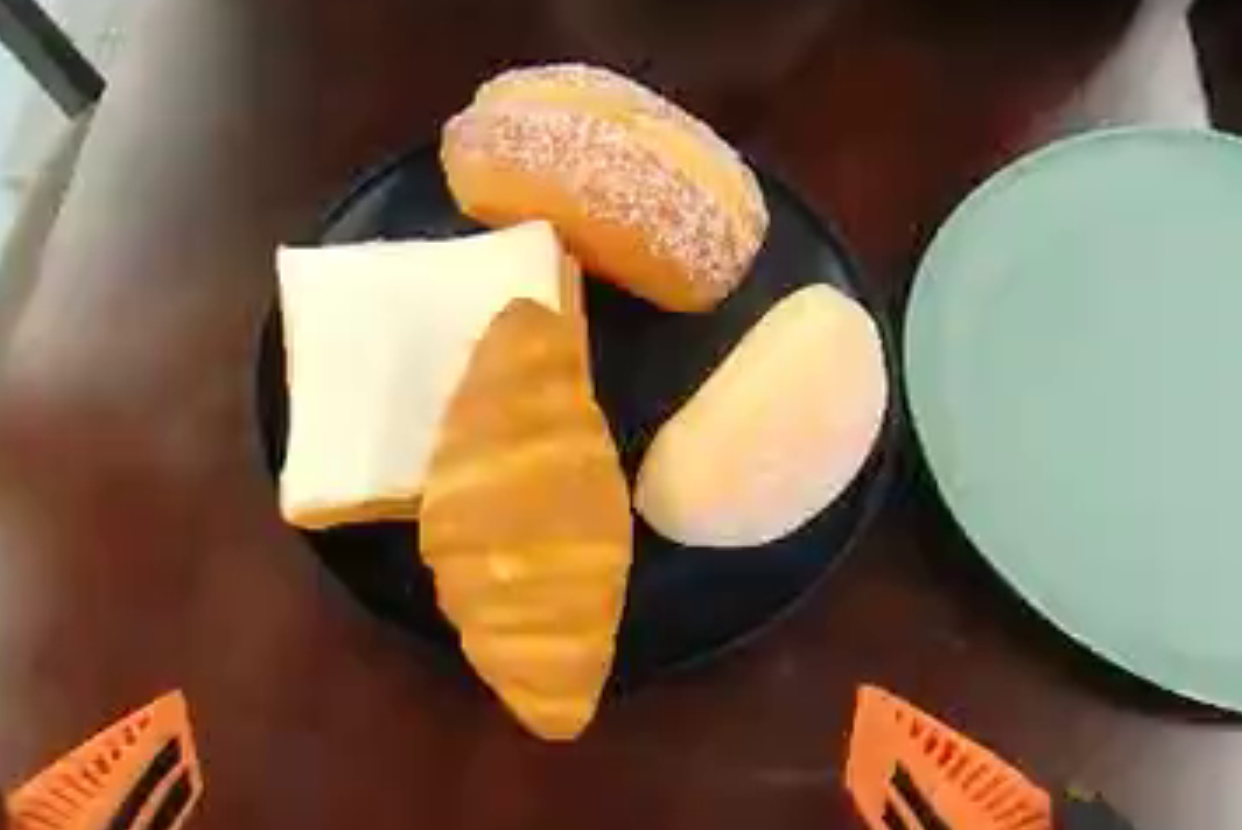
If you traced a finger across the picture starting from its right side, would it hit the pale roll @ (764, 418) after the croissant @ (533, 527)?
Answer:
no
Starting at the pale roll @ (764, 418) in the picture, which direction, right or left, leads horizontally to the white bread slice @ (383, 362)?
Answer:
left
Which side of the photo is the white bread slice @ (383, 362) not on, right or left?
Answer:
right
